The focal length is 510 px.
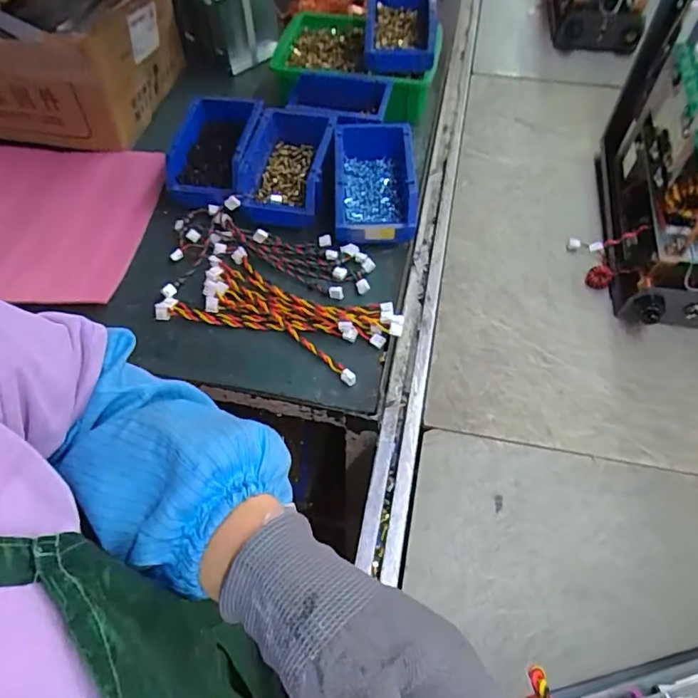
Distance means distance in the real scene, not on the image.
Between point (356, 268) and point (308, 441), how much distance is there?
1.682ft

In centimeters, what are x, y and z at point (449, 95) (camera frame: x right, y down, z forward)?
(17.7, -44.5, 90.1)

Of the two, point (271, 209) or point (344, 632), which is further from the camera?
point (271, 209)

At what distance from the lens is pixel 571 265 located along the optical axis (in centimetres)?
66.3

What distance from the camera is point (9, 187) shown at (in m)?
0.793

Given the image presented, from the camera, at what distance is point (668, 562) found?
1.503ft

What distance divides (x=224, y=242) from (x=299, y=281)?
0.115 metres

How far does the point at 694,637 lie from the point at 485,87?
0.878 m

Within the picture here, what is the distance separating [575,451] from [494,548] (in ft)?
0.442

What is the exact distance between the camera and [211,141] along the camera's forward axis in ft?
2.581

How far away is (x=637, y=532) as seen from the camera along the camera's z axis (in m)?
0.476

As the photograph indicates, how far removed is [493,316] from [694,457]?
0.814 ft

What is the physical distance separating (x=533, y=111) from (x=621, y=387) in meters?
0.533

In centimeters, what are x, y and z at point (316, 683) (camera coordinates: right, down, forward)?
(-1.2, 12.1, 18.5)

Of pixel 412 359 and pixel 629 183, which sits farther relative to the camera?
pixel 629 183

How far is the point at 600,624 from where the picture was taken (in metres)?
0.435

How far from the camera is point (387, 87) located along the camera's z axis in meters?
0.768

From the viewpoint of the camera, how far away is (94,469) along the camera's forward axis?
256 mm

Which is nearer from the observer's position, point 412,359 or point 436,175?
point 412,359

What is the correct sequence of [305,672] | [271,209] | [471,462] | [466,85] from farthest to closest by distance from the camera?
[466,85]
[271,209]
[471,462]
[305,672]

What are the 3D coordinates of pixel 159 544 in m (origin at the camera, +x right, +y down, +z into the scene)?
(-0.090, 0.093, 0.244)

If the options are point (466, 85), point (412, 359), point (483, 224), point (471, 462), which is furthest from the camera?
point (466, 85)

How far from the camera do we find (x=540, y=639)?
435 millimetres
